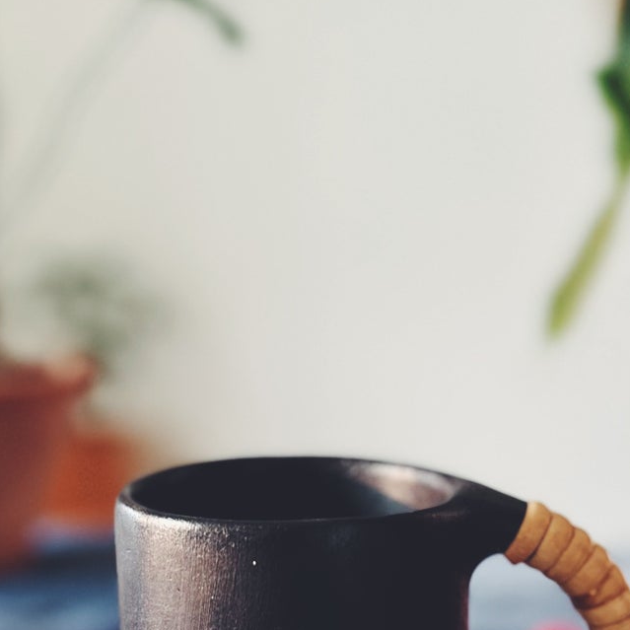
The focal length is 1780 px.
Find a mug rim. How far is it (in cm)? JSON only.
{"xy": [294, 522], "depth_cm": 38.1}
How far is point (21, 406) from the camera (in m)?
0.817
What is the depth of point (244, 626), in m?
0.387
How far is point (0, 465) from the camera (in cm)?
82.5
